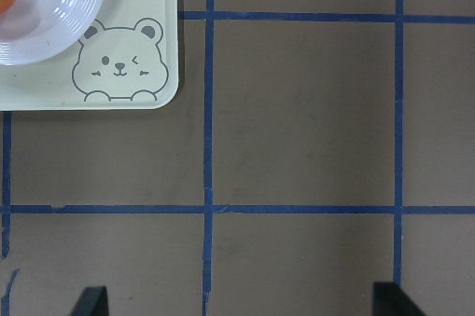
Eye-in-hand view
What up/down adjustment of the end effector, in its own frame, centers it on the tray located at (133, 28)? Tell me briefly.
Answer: The gripper should go 0.15m up.
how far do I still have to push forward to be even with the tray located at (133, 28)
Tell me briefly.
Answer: Roughly 0.39m ahead of the tips.
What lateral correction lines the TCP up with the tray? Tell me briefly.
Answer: Maybe 0.10m to the left.
